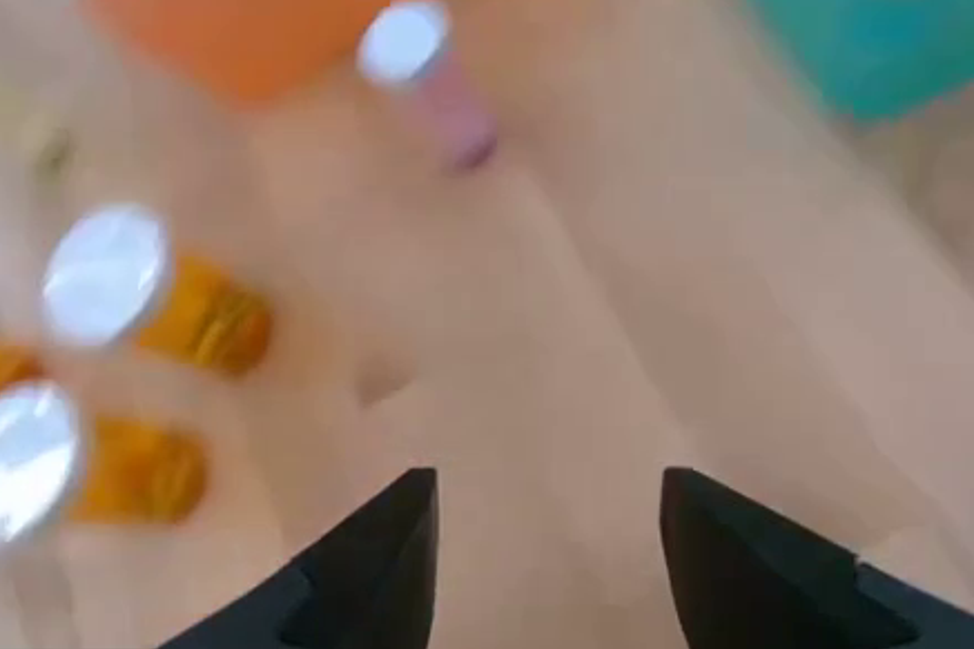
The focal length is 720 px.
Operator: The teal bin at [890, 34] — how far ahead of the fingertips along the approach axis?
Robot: 11.6 centimeters.
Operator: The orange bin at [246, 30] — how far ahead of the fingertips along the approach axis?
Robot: 19.9 centimeters.
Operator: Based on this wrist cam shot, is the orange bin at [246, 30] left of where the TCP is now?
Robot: Yes.
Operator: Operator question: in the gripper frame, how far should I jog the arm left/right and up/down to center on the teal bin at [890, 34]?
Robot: 9.5 centimeters right, then 7.4 centimeters up.
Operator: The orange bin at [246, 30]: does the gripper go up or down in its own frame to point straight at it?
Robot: Up.
